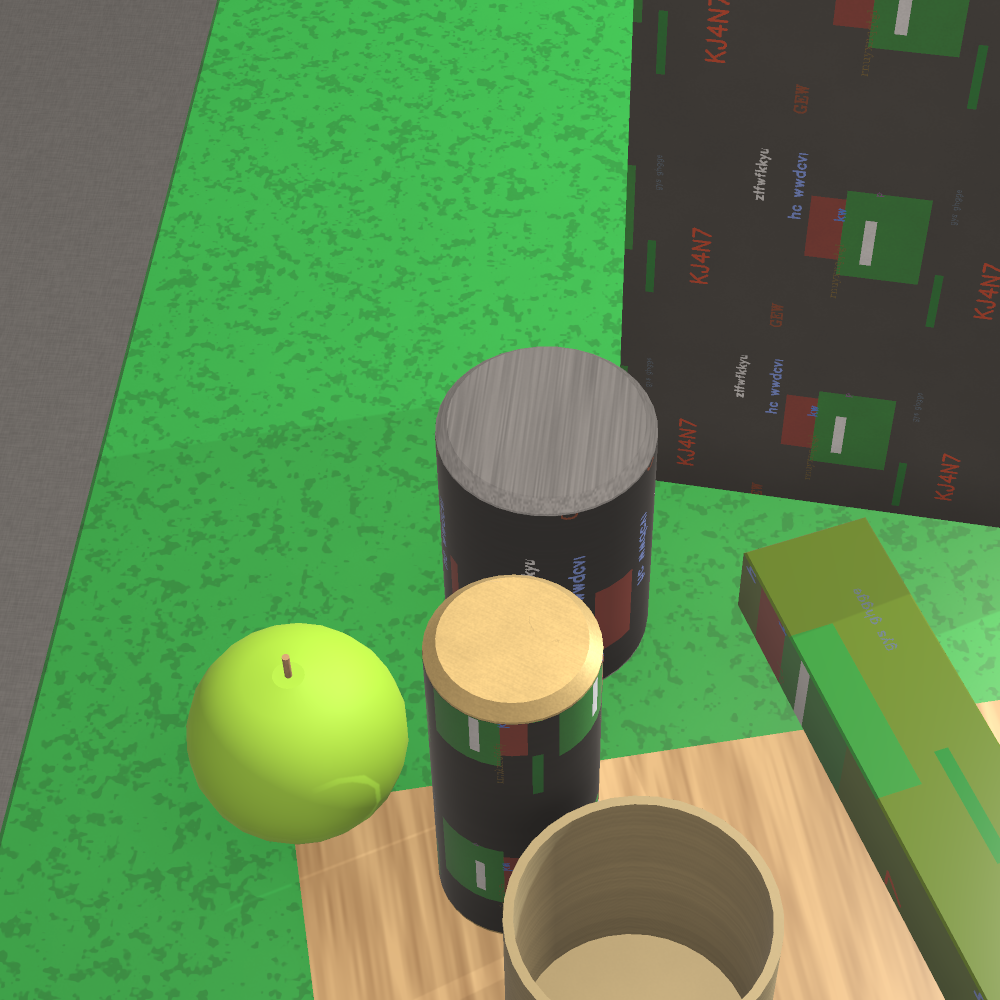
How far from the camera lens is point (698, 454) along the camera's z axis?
2.739 ft

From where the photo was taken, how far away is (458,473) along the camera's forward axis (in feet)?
2.350

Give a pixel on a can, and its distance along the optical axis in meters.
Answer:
[508, 728], 0.628 meters

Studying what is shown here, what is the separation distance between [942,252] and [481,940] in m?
0.275

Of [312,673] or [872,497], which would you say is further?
[872,497]

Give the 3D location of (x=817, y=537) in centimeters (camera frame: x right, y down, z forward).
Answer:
(11.4, 1.3, 79.0)

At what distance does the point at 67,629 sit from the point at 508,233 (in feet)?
0.865

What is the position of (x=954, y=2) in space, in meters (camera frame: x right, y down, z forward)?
(0.135, -0.148, 0.655)

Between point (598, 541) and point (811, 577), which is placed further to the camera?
point (811, 577)

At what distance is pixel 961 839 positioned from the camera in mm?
711

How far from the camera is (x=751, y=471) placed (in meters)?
0.837

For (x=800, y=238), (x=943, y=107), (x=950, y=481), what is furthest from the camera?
(x=950, y=481)

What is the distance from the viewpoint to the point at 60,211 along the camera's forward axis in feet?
6.627

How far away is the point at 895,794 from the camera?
0.722 m

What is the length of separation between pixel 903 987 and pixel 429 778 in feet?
0.577

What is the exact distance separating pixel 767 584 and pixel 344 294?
24.3cm

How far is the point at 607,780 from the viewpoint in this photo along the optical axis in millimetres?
765

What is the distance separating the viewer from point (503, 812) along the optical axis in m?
0.664
